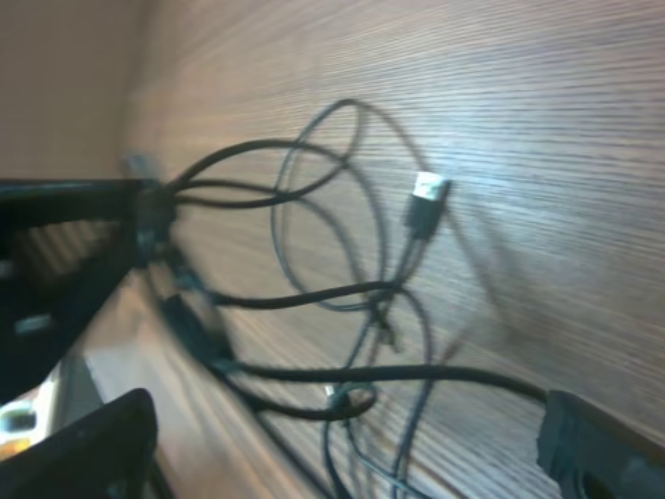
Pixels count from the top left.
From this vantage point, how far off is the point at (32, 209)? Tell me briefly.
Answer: The point at (32, 209) sits about 14.1 cm away.
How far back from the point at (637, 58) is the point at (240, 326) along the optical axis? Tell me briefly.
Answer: 22.9 cm behind.
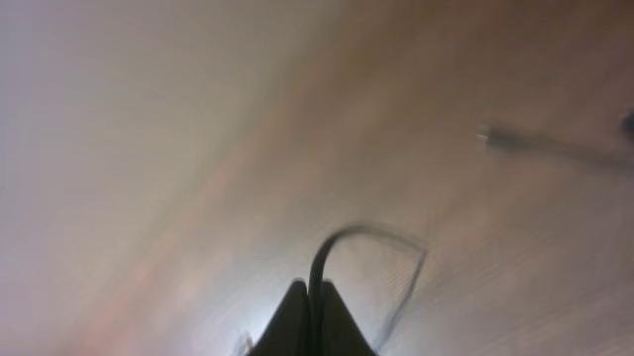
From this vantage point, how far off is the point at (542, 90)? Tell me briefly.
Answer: The point at (542, 90) sits about 32.3 cm away.
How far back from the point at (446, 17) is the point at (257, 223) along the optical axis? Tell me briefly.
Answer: 11.5 cm behind.
